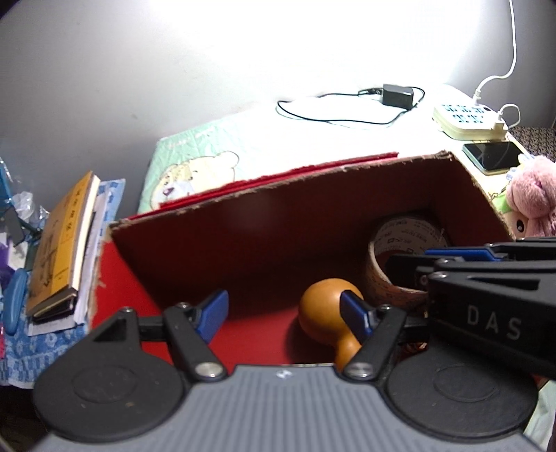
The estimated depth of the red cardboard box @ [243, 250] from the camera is 22.4 cm.
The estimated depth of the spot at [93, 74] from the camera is 32.6 cm.
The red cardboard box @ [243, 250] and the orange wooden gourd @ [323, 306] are 8.4 cm apart.
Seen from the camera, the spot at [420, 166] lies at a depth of 18.5 cm.
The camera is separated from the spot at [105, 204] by 40.1 cm.
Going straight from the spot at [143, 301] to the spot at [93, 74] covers 46.3 cm.
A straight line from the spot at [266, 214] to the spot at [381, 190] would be 9.5 cm long.
